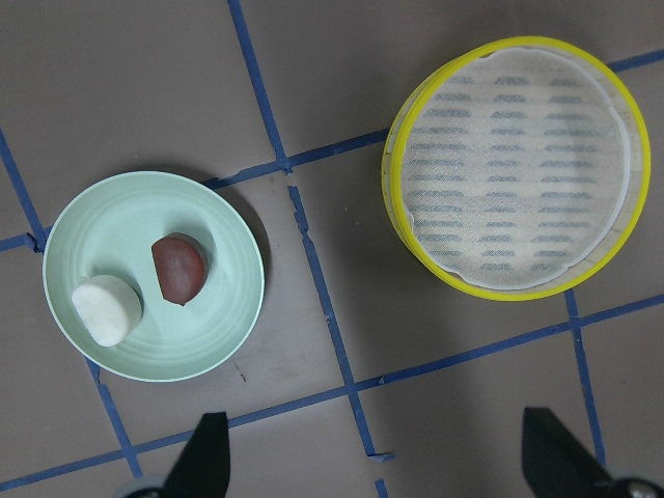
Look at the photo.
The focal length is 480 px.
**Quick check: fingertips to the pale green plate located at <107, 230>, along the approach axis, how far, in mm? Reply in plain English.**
In the gripper's forward direction, the gap from the tips to the pale green plate located at <107, 230> measures 297mm.

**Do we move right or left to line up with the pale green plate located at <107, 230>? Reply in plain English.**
With the gripper as reference, the pale green plate located at <107, 230> sits to the left.

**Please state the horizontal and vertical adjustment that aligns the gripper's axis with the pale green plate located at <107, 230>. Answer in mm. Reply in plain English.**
In the gripper's own frame, pointing the fingers straight at the pale green plate located at <107, 230> calls for a shift of 229mm left and 43mm up.

